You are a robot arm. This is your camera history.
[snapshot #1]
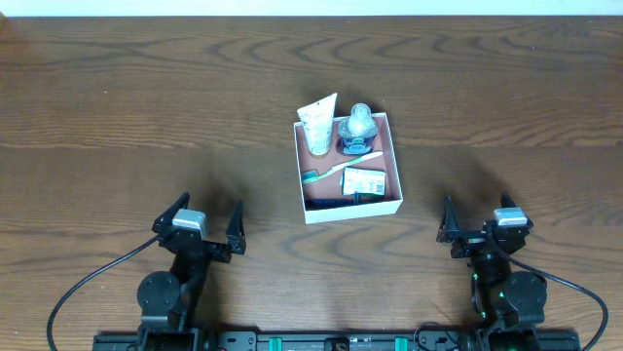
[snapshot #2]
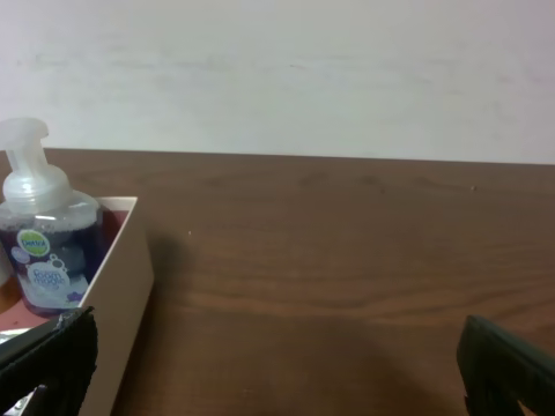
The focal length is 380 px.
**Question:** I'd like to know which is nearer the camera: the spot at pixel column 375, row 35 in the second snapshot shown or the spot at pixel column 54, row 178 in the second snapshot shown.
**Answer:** spot at pixel column 54, row 178 in the second snapshot shown

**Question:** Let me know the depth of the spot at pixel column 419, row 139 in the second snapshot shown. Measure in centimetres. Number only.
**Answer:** 58.3

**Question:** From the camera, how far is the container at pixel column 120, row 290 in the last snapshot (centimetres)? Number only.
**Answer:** 26.4

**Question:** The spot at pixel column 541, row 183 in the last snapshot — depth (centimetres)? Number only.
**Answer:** 54.4

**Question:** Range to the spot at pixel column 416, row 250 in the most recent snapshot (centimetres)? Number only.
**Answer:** 40.6

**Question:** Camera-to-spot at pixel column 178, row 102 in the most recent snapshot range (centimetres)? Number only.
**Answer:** 57.9

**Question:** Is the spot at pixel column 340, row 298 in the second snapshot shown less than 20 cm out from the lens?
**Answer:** No.

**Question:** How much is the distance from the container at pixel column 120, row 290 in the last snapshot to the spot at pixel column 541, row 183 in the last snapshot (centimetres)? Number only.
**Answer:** 57.6

